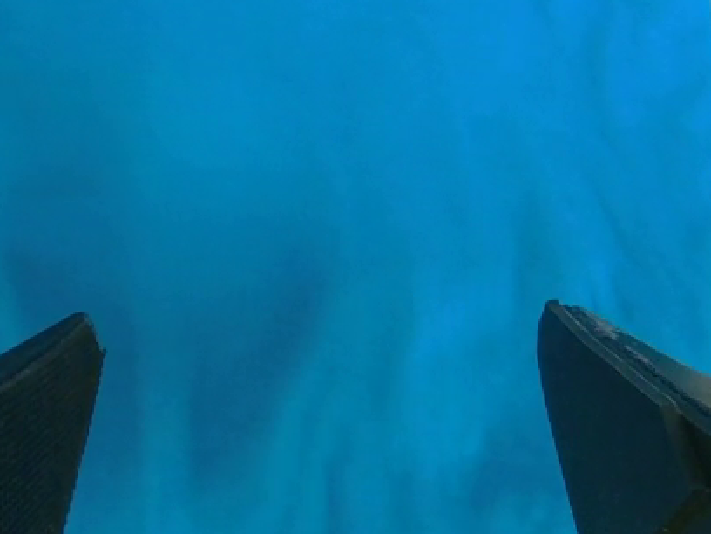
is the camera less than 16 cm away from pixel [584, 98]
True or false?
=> False
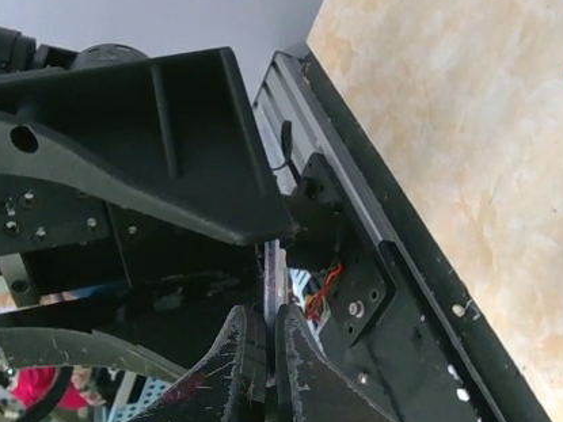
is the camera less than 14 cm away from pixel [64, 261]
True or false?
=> False
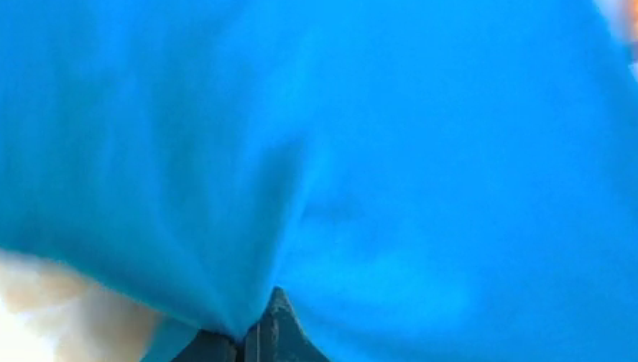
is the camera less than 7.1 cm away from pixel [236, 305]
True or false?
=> False
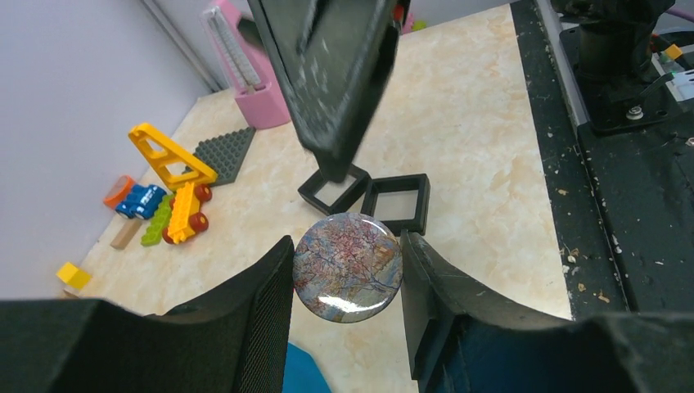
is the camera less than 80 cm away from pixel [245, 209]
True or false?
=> True
